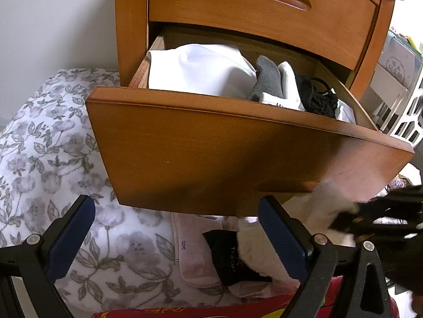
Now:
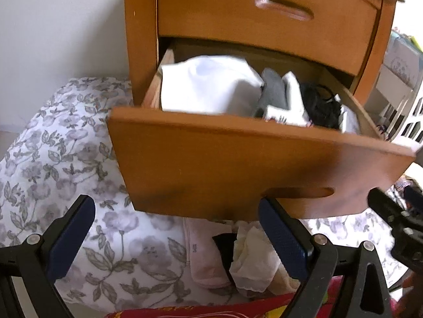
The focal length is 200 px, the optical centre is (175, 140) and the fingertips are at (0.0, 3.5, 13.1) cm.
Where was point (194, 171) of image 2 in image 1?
[183, 159]
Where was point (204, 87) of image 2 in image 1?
[195, 73]
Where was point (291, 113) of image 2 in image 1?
[287, 102]
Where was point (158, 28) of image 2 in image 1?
[149, 13]
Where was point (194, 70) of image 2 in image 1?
[185, 57]
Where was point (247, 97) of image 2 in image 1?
[241, 85]
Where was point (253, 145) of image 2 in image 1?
[248, 131]
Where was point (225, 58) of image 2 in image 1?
[218, 46]
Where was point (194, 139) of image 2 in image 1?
[182, 121]
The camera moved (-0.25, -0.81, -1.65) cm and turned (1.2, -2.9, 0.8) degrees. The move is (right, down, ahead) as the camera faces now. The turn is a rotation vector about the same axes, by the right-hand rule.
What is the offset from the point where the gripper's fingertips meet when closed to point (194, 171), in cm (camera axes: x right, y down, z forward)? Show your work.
In image 1: (183, 159)
Lens distortion: small
Without the rotation = (183, 159) rotated by (-1.2, 2.9, -0.8) degrees = (193, 163)
Parallax in y = 163 - 171 = -8 px, too small to triangulate
Estimated depth ≈ 16.7 cm
Right of the camera = (x - centre x) × depth / focal length = (194 - 175) × 16.7 / 200 = 1.6 cm
Down from the camera = (y - centre y) × depth / focal length = (171 - 140) × 16.7 / 200 = 2.6 cm
From the fingertips = (right, down, depth) - fingertips = (1.6, 2.6, 16.7) - (0.0, 3.5, 13.1) = (1.6, -0.9, 3.6) cm
Between the fingers? no
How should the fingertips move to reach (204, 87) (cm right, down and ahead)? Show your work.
In image 1: (195, 73)
Lens distortion: small
Without the rotation = (195, 73) rotated by (-1.2, 2.9, -0.8) degrees = (204, 77)
Parallax in y = 77 - 87 = -10 px
Pixels from centre = 77 - 140 = -63 px
Depth = (focal length × move down - pixels from centre × move ahead) / parallax = (200 × (-0.81) - (-63) × (-1.65)) / (-10) = (-162 - 103.95) / (-10) = -265.95 / (-10) = 26.6 cm
Right of the camera ≈ 4.0 cm
Down from the camera ≈ -7.3 cm
From the fingertips = (right, down, depth) - fingertips = (4.0, -7.3, 26.6) - (0.0, 3.5, 13.1) = (4.0, -10.8, 13.5) cm
Between the fingers? no
